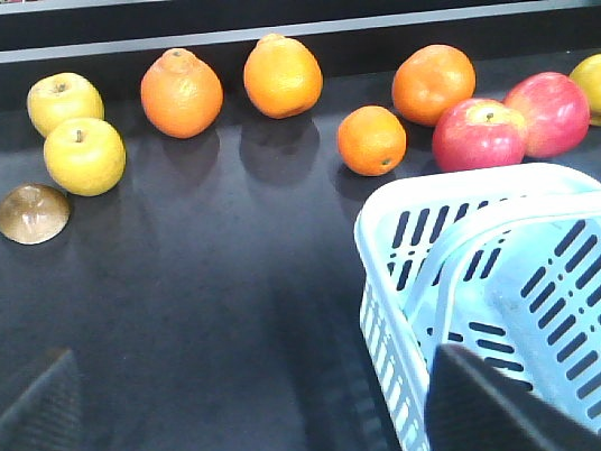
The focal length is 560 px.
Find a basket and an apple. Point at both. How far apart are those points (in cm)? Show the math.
Basket: pixel (501, 260), depth ~ 50.9 cm
Apple: pixel (552, 103), depth ~ 59.1 cm
Offset across the image ~ 18.6 cm
Depth offset = 59.1 - 50.9 = 8.2 cm
Total distance = sqrt(offset across the image**2 + depth offset**2) = sqrt(18.6**2 + 8.2**2) = 20.3 cm
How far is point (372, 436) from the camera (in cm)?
45.4
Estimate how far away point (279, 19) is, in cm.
77.6
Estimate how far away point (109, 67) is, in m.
0.676
